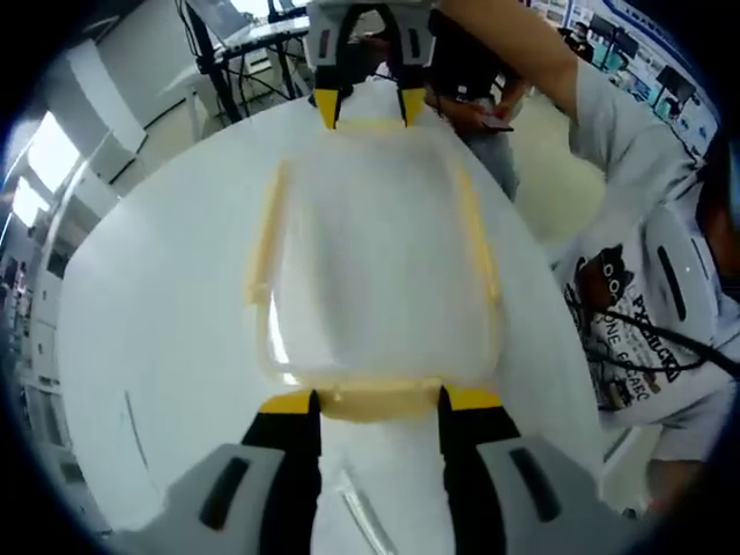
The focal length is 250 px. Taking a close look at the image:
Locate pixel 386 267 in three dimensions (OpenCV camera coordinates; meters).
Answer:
(0.009, -0.007, 0.198)

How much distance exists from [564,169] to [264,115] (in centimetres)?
177.1

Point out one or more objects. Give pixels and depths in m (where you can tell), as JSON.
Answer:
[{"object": "white bench", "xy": [150, 347]}, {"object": "storage box", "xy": [376, 254], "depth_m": 0.202}]

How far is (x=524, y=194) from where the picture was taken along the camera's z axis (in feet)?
3.526

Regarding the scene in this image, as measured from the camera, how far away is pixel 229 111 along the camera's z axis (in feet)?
1.550

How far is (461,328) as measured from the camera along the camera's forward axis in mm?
195

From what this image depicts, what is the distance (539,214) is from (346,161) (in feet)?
3.867

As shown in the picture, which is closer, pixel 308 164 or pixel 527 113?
pixel 308 164

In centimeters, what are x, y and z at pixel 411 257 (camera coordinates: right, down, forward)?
(3.0, -1.6, 20.3)

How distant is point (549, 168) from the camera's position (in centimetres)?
116.4

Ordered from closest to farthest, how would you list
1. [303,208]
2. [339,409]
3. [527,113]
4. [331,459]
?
[339,409], [331,459], [303,208], [527,113]

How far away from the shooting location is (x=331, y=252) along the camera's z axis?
205 mm

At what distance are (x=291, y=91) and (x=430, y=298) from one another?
1440 millimetres

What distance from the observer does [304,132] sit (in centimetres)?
30.7

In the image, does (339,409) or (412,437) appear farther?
(412,437)

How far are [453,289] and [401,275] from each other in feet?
0.167

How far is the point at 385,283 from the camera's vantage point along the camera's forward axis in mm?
193

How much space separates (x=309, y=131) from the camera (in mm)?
307
